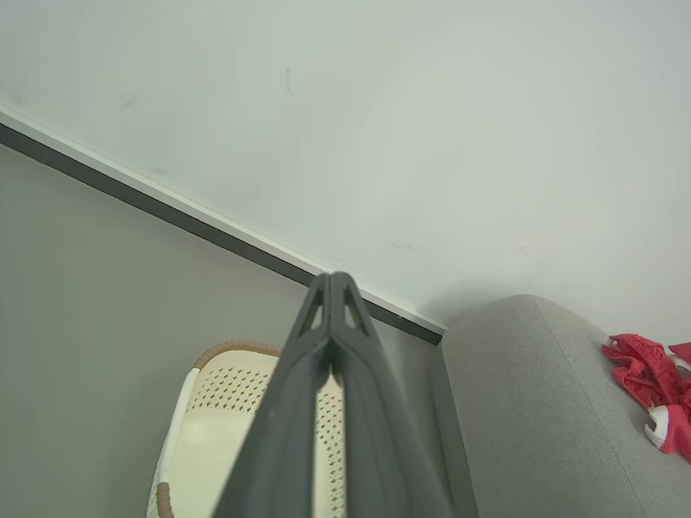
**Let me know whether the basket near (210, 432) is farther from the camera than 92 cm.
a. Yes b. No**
b.

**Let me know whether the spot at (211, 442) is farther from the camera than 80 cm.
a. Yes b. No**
b.

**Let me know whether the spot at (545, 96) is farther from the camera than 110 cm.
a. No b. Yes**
a.

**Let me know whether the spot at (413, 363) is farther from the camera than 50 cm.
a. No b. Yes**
b.

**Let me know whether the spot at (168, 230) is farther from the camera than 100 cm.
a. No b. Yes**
a.

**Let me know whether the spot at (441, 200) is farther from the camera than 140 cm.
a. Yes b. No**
b.

